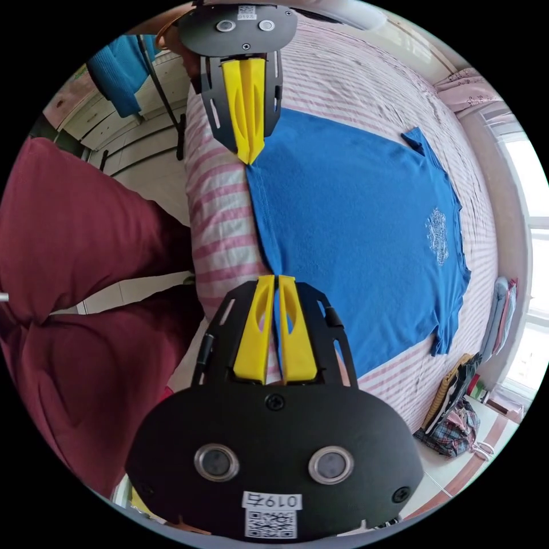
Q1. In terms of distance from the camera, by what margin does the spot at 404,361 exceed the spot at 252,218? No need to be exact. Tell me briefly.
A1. Around 8 cm, I think.

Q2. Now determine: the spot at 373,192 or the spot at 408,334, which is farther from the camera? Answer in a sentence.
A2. The spot at 408,334 is more distant.

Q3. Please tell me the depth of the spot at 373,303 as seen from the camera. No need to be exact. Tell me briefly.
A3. About 21 cm from the camera.

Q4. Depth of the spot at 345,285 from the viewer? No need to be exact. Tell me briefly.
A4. 20 cm or so.

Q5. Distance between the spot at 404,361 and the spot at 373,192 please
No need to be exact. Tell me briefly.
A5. Looks like 34 cm.

